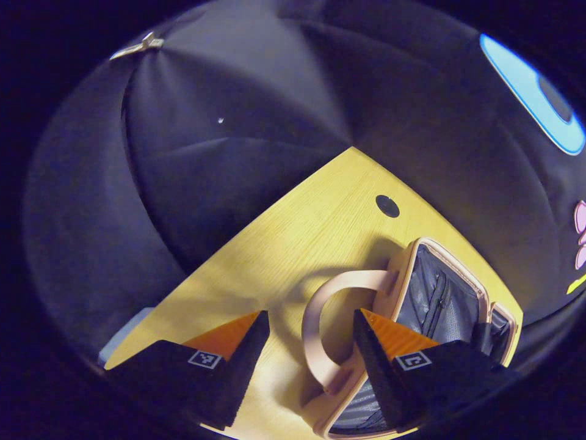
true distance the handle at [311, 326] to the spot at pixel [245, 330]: 5.9 cm
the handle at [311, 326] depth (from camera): 13.7 cm
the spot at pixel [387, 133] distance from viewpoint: 32.9 cm
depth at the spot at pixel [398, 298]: 14.8 cm
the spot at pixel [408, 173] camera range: 37.7 cm
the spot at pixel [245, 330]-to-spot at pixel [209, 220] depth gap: 30.0 cm
